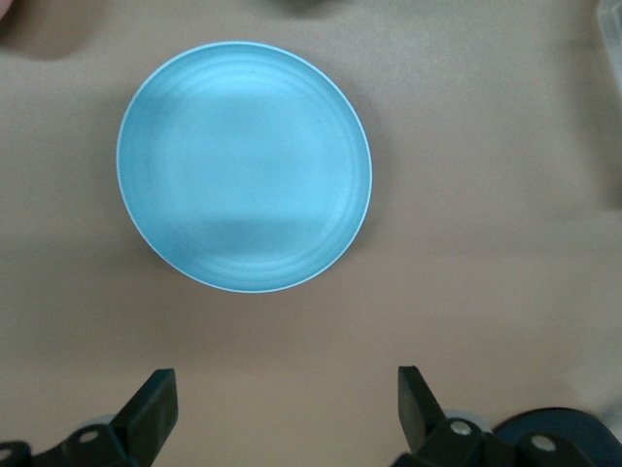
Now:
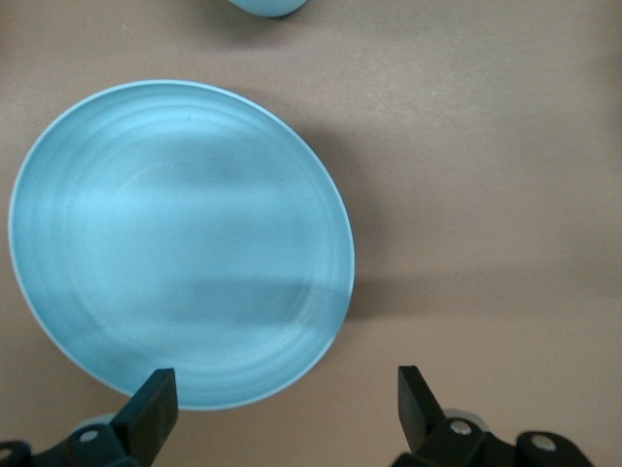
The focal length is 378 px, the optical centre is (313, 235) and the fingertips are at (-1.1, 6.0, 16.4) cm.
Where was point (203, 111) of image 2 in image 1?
[265, 66]
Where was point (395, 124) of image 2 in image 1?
[405, 83]
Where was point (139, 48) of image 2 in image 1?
[218, 14]
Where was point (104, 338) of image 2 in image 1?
[176, 239]
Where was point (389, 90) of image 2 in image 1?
[403, 57]
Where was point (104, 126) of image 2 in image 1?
[190, 74]
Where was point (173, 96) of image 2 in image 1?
[244, 54]
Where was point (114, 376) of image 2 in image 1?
[180, 265]
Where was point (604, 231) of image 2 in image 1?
[550, 170]
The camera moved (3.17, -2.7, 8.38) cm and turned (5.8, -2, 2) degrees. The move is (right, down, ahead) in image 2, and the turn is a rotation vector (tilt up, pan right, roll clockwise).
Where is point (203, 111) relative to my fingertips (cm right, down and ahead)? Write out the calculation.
In image 1: (265, 66)
Lens distortion: small
With the camera's turn undone = (265, 66) rotated by (-5.8, 2, -2) degrees = (275, 112)
Shift in x = 275 - 203 = 72 px
Pixels from centre = 275 - 313 = -38 px
Depth = (focal length * move right - pixels from centre * move ahead) / shift = (378 * 3.17 - (-38) * 8.38) / 72 = (1198.26 - (-318.44)) / 72 = 1516.7 / 72 = 21.1 cm
Right of the camera = (x - centre x) * depth / focal length = (203 - 313) * 21.1 / 378 = -6.1 cm
Down from the camera = (y - centre y) * depth / focal length = (111 - 235) * 21.1 / 378 = -6.9 cm
Offset = (right, down, depth) - fingertips = (-6.1, -6.9, 21.1) - (-1.1, 6.0, 16.4) = (-5.0, -12.9, 4.7) cm
Would the fingertips close on that exact spot? no
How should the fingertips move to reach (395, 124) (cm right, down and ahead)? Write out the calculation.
In image 1: (405, 83)
Lens distortion: small, but the parallax is too slight for a reliable depth
Depth by eye ~ 21.3 cm
Right of the camera = (x - centre x) * depth / focal length = (395 - 313) * 21.3 / 378 = 4.6 cm
Down from the camera = (y - centre y) * depth / focal length = (124 - 235) * 21.3 / 378 = -6.3 cm
Offset = (right, down, depth) - fingertips = (4.6, -6.3, 21.3) - (-1.1, 6.0, 16.4) = (5.7, -12.3, 4.9) cm
Would the fingertips close on that exact spot? no
